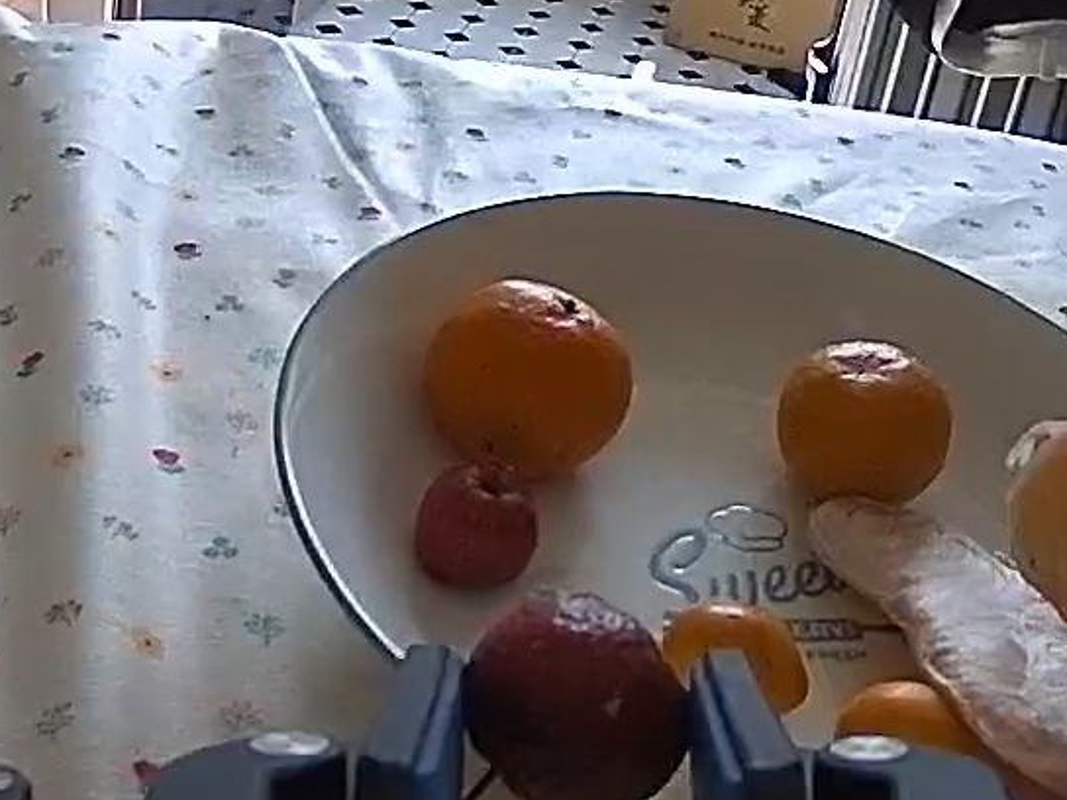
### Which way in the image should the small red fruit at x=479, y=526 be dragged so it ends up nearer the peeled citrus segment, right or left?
right

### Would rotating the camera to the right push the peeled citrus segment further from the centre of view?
no

